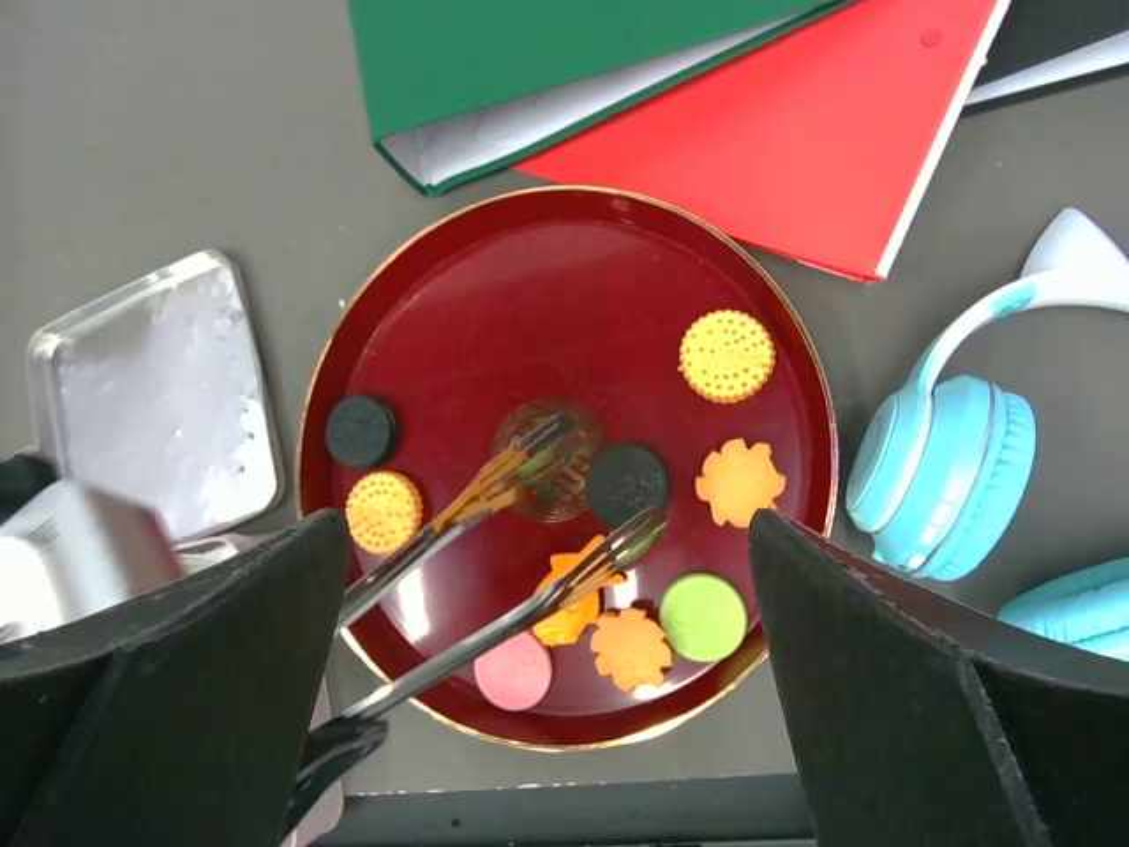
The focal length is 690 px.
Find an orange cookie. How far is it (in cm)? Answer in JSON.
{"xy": [738, 484], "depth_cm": 34.7}
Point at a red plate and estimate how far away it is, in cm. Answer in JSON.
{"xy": [558, 292], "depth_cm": 39.9}
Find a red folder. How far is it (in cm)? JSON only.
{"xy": [805, 149], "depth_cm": 34.8}
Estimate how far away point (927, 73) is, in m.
0.321
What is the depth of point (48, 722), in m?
0.060
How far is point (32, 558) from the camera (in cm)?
13.4
